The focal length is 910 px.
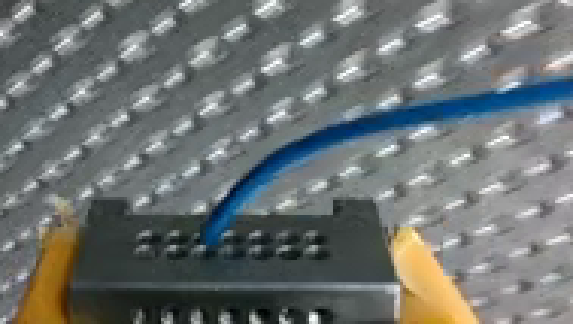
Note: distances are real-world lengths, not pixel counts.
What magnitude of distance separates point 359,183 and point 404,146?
2.1 centimetres

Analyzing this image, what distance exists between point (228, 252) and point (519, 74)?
136mm

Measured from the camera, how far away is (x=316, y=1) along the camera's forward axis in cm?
22.5

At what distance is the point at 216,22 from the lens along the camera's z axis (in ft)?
0.78

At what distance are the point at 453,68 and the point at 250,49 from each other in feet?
0.17

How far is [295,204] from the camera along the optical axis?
28.7cm

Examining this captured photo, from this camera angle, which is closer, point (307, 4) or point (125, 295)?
point (125, 295)

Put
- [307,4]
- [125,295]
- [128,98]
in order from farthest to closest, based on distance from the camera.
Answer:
1. [128,98]
2. [307,4]
3. [125,295]

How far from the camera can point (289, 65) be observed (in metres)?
0.24

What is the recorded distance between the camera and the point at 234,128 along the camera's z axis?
266 millimetres

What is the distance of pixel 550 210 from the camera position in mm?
268

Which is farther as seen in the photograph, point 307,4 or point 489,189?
point 489,189

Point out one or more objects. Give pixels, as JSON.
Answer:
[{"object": "blue cable", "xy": [510, 98]}]

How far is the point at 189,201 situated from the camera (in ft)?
0.98

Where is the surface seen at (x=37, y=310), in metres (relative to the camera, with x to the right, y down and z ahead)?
(-0.031, 0.019, 0.113)

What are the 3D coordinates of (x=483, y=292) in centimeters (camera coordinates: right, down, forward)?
(6.4, 4.2, 30.4)

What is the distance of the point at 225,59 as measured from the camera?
24.6 cm

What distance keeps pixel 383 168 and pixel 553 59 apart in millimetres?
61
